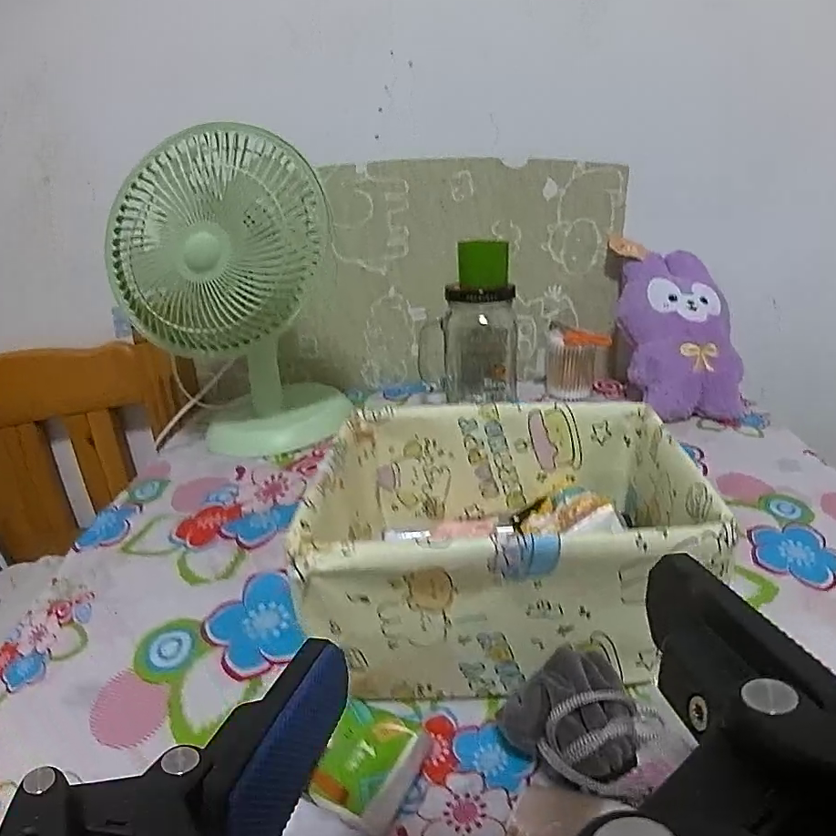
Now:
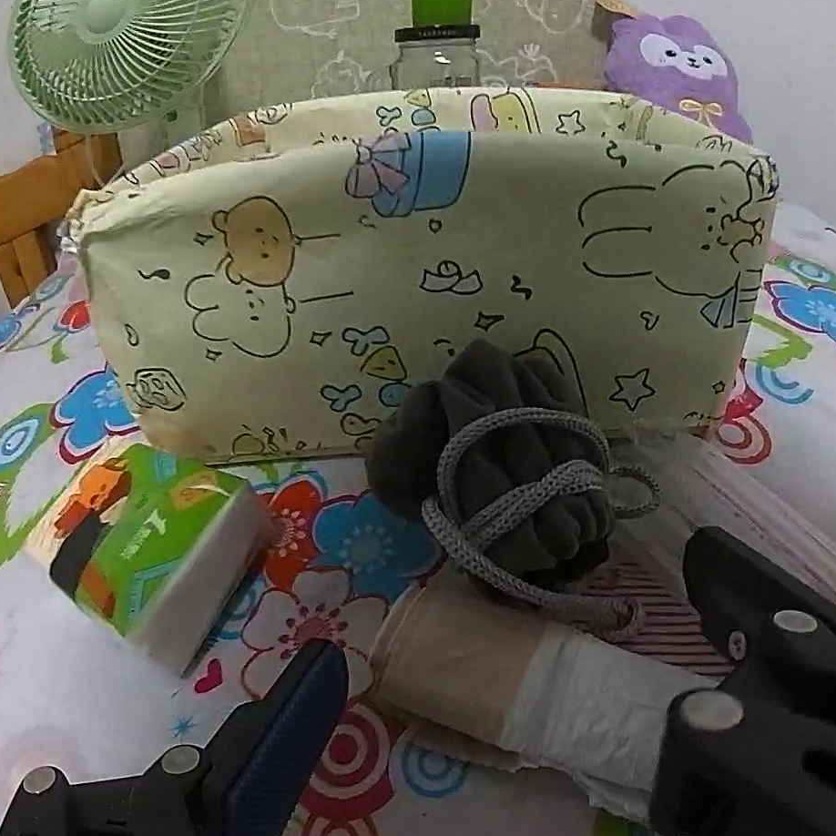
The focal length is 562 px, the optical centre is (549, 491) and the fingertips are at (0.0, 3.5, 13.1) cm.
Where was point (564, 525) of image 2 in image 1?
[614, 751]
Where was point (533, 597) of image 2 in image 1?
[596, 788]
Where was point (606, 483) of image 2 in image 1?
[636, 725]
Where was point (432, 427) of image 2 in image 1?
[542, 702]
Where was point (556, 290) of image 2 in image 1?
[605, 612]
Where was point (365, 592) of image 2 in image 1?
[494, 786]
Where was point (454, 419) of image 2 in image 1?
[554, 697]
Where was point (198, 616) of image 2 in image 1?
[394, 803]
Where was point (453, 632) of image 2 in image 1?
[555, 808]
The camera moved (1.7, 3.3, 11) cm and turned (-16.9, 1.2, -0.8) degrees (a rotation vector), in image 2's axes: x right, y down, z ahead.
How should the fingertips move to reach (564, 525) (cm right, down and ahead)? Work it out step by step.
In image 1: (614, 751)
Lens distortion: too large to triangulate
Estimated depth ≈ 11.9 cm
Right of the camera = (x - centre x) * depth / focal length = (564 - 549) * 11.9 / 562 = 0.3 cm
Down from the camera = (y - centre y) * depth / focal length = (525 - 491) * 11.9 / 562 = 0.7 cm
Offset = (right, down, depth) - fingertips = (0.3, 0.7, 11.9) - (0.0, 3.5, 13.1) = (0.3, -2.8, -1.2) cm
Would the fingertips close on that exact spot? no
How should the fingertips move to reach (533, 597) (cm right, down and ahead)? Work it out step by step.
In image 1: (596, 788)
Lens distortion: too large to triangulate
Estimated depth ≈ 11.6 cm
Right of the camera = (x - centre x) * depth / focal length = (533 - 549) * 11.6 / 562 = -0.3 cm
Down from the camera = (y - centre y) * depth / focal length = (597 - 491) * 11.6 / 562 = 2.2 cm
Offset = (right, down, depth) - fingertips = (-0.3, 2.2, 11.6) - (0.0, 3.5, 13.1) = (-0.3, -1.3, -1.5) cm
Would the fingertips close on that exact spot? maybe
